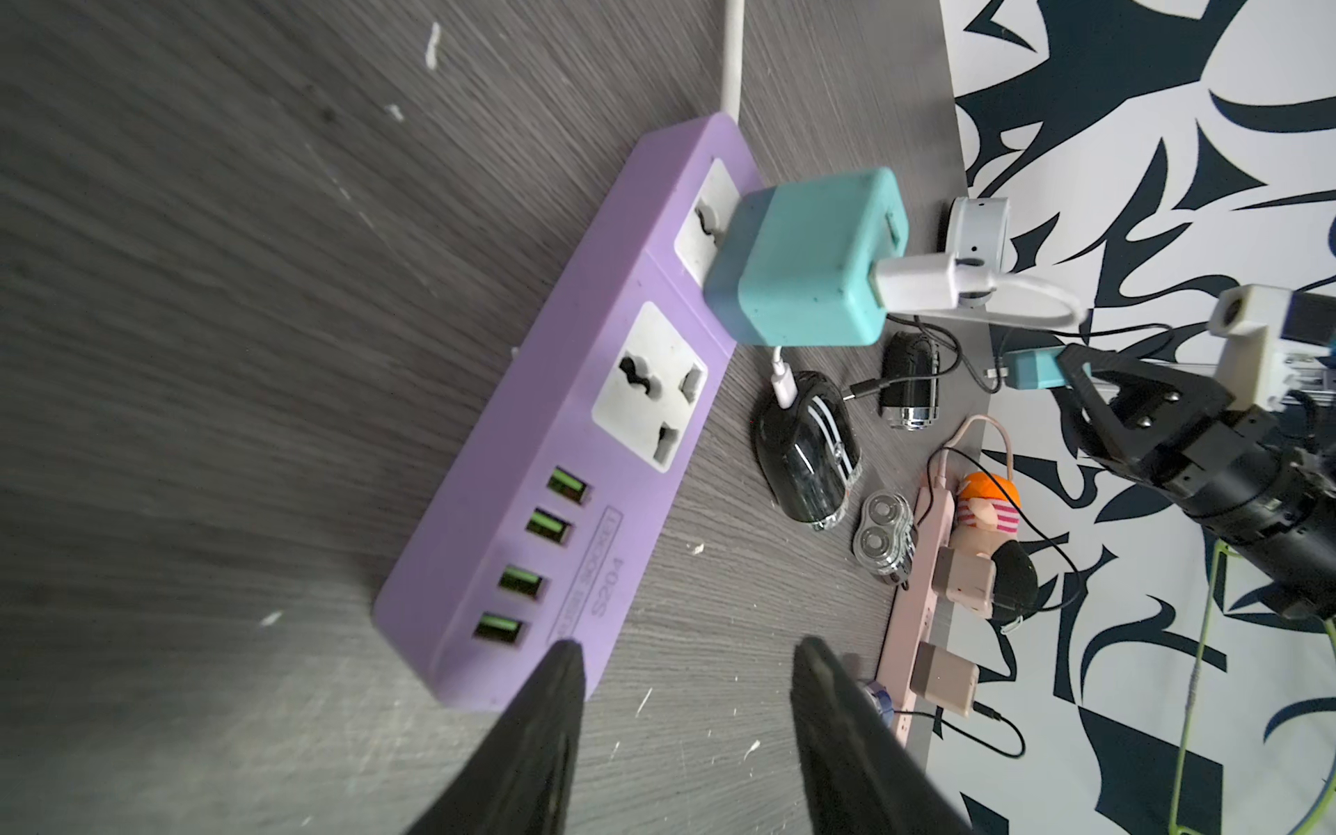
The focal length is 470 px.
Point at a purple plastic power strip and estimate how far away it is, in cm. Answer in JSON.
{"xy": [536, 433], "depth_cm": 10.4}
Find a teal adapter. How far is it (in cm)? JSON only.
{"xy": [809, 236], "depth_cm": 12.0}
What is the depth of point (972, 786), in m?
0.67
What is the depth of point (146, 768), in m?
0.08
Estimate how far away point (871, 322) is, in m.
0.12
